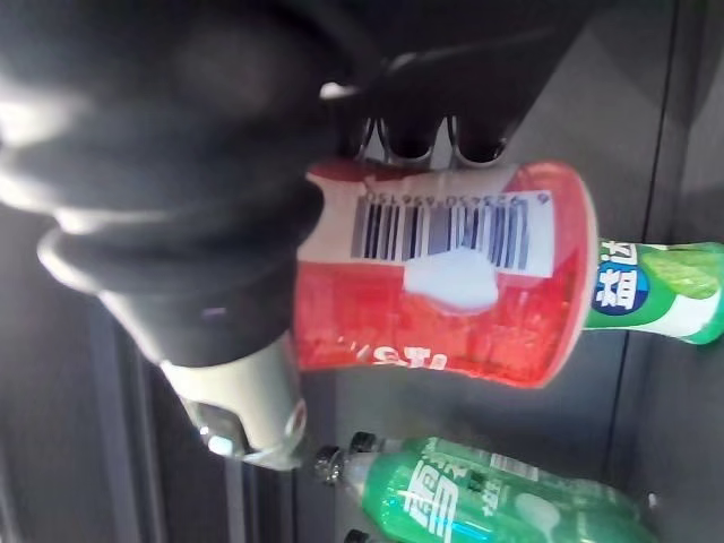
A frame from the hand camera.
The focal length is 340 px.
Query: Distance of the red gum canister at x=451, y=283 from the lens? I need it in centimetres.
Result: The red gum canister at x=451, y=283 sits about 8.4 cm away.
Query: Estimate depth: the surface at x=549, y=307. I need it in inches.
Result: 3.2 in or so.
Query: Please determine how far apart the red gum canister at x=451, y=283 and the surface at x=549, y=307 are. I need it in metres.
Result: Roughly 0.023 m.
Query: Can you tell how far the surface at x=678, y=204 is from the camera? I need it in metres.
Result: It's 0.251 m away.
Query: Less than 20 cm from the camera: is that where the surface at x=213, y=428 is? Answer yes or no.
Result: Yes.
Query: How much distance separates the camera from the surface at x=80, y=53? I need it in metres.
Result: The camera is 0.034 m from the surface at x=80, y=53.
